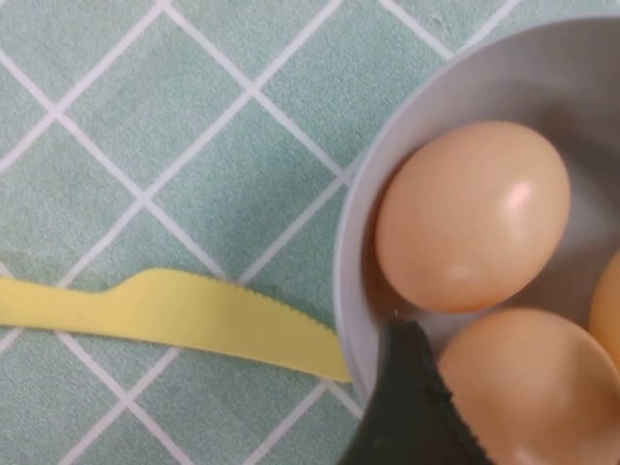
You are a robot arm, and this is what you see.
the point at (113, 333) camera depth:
182 mm
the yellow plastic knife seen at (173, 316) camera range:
182 mm
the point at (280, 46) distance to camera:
192 mm
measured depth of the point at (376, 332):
152 mm
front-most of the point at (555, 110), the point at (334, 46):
the point at (555, 110)
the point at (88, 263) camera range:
192 mm
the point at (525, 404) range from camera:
128 mm
